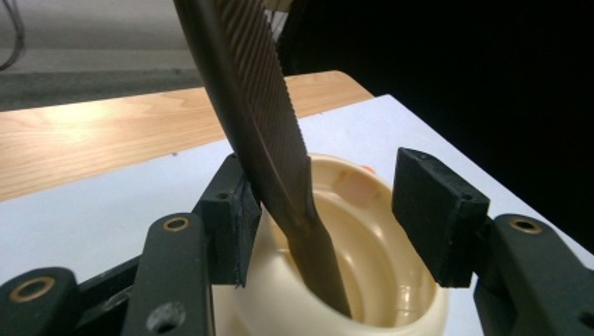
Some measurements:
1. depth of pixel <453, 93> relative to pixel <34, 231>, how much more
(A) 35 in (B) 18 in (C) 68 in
(A) 35 in
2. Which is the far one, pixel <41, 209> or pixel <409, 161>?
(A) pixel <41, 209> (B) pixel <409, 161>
(A) pixel <41, 209>
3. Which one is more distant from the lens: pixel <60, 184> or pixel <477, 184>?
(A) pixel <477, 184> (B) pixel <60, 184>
(A) pixel <477, 184>
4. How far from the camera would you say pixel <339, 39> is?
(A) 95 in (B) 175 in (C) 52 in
(C) 52 in
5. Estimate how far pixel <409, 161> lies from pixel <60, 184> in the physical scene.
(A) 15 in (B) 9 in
(B) 9 in
